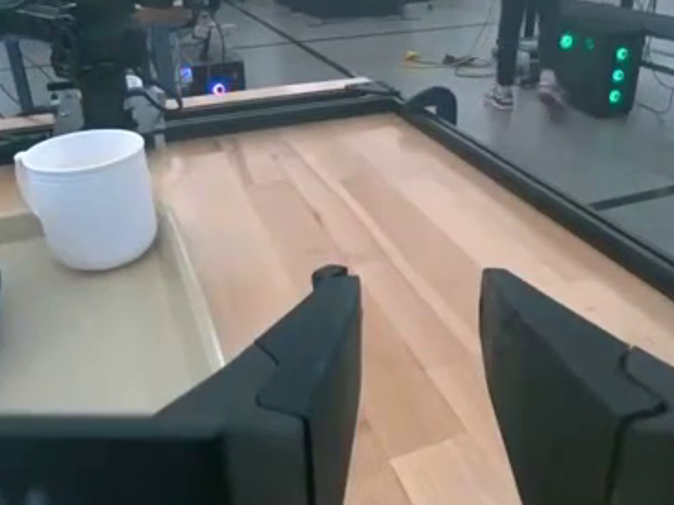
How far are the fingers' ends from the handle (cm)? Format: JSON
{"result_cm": 42.7}

